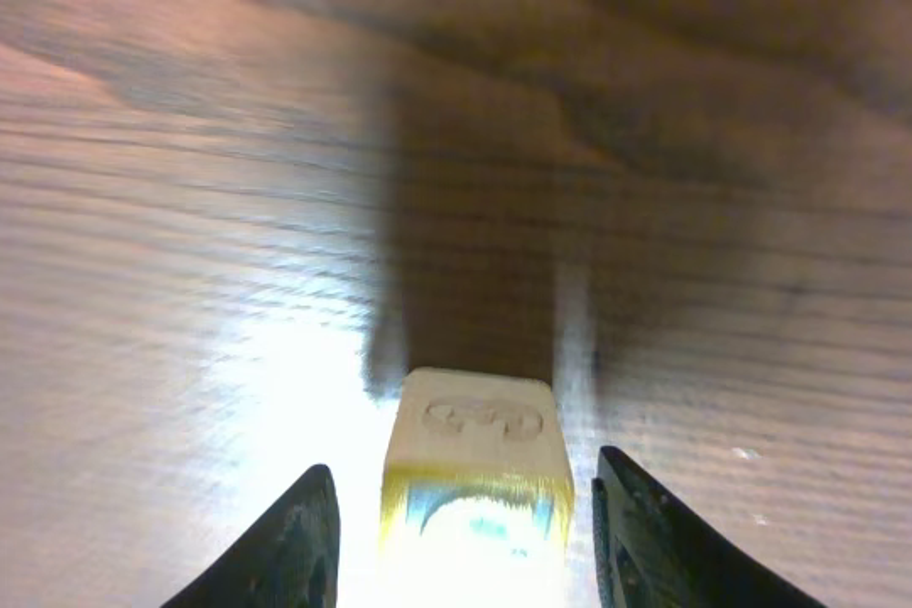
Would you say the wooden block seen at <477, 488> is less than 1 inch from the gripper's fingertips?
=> yep
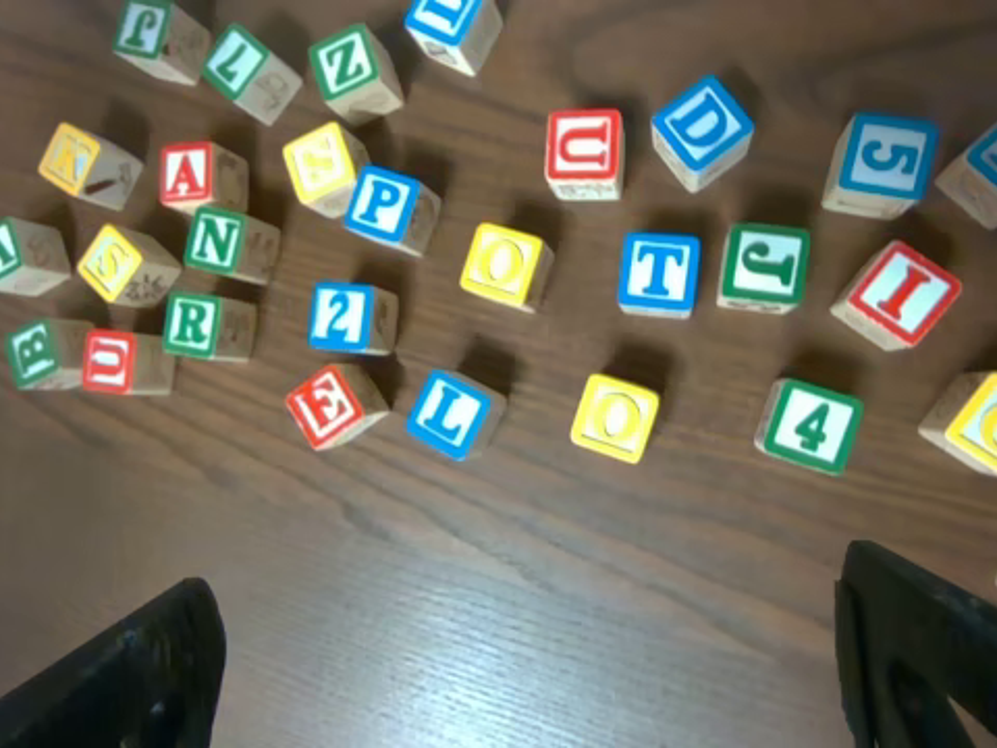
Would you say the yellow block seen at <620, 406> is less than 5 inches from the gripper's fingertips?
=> nope
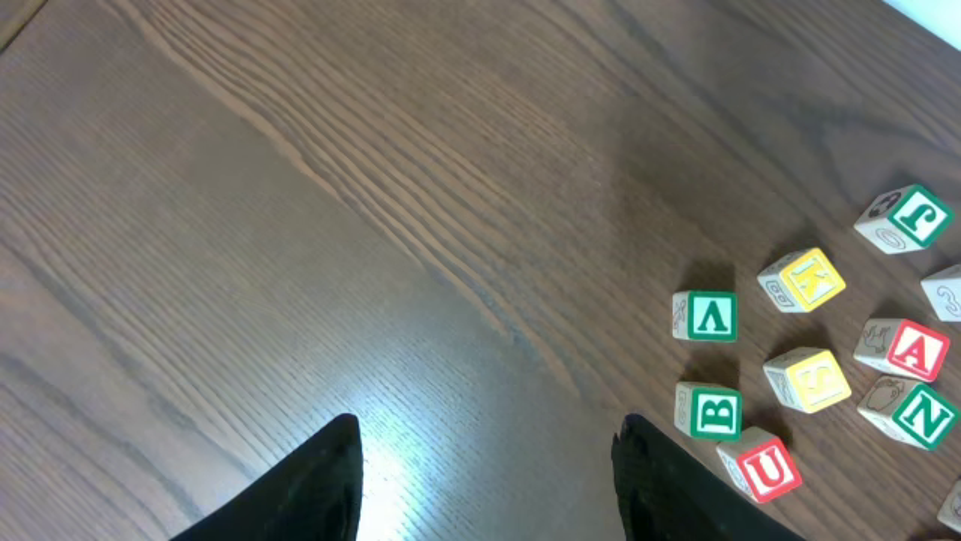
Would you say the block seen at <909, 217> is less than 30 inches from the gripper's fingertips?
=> yep
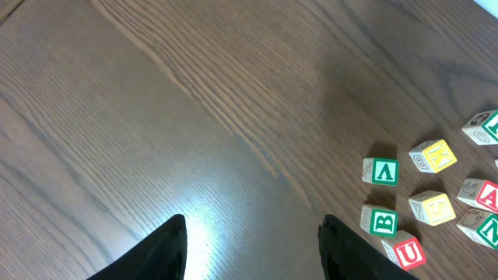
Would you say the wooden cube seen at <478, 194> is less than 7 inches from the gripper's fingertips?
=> nope
